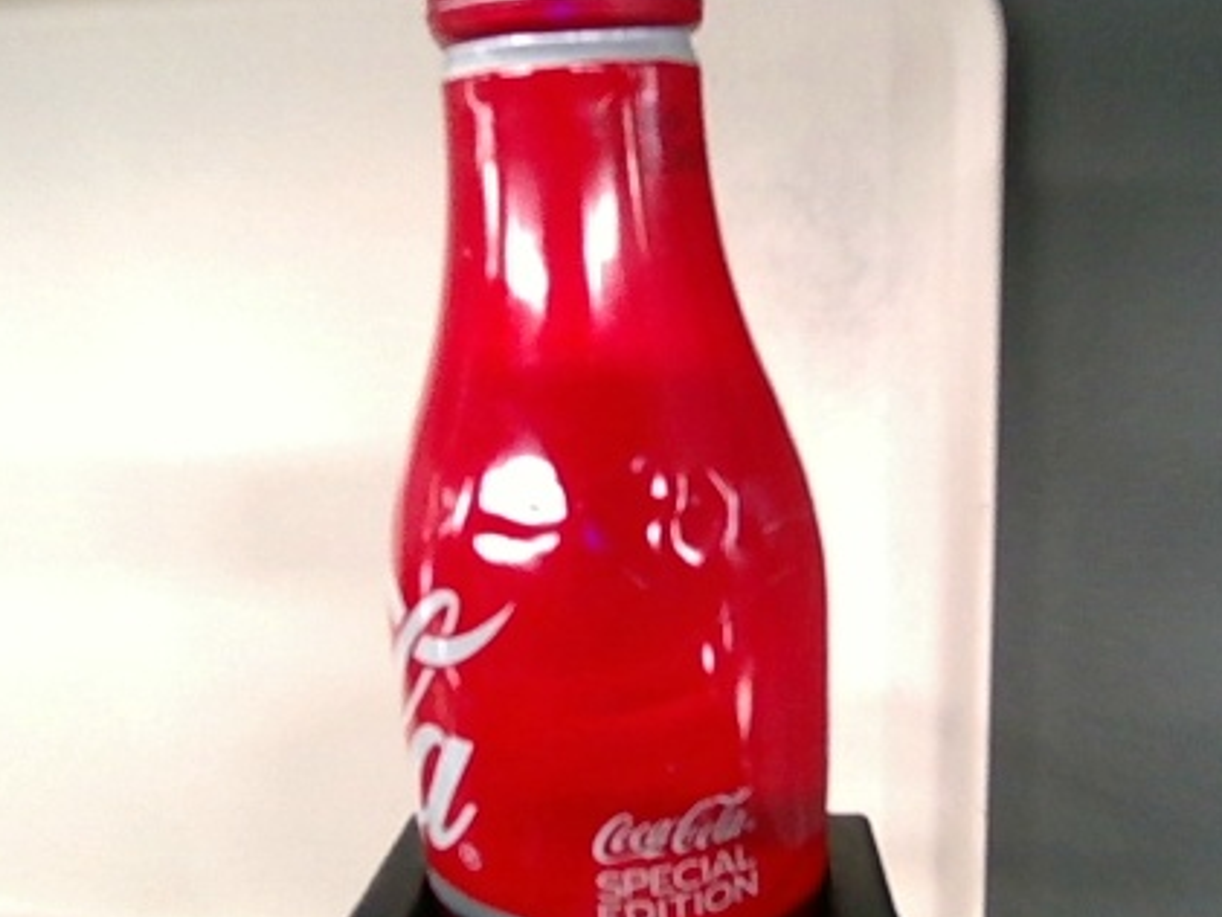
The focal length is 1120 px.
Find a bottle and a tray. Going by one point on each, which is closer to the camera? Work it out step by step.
Bottle: at (608, 642), depth ≈ 10.6 cm
Tray: at (97, 216), depth ≈ 29.5 cm
Depths: 10.6 < 29.5
Closer to the camera: bottle
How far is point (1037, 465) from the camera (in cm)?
26.5
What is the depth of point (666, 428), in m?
0.106
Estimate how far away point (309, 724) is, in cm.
30.1
